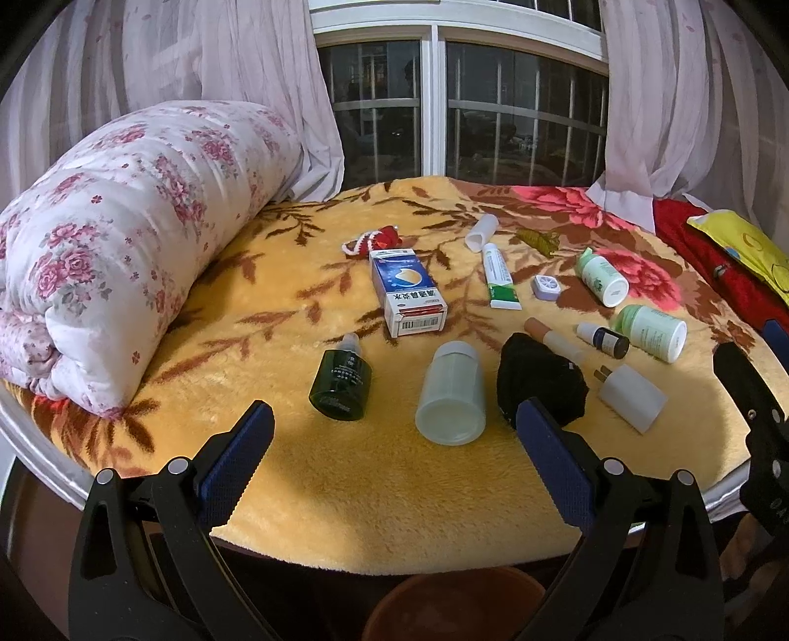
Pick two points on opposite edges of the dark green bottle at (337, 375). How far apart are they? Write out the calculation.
True size ≈ 3.6 cm
Edge pixels: (317, 370), (371, 383)
Apparent size = sqrt((371 - 317)^2 + (383 - 370)^2) = 56 px
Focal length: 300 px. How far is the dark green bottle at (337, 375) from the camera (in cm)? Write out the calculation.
Distance = focal length * true size / apparent size = 300 * 3.6 / 56 = 19.3 cm
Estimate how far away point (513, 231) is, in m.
0.49
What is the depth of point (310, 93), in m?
0.49
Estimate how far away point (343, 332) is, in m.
0.28
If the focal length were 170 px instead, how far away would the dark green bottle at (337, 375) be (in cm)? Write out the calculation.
Distance = focal length * true size / apparent size = 170 * 3.6 / 56 = 10.9 cm
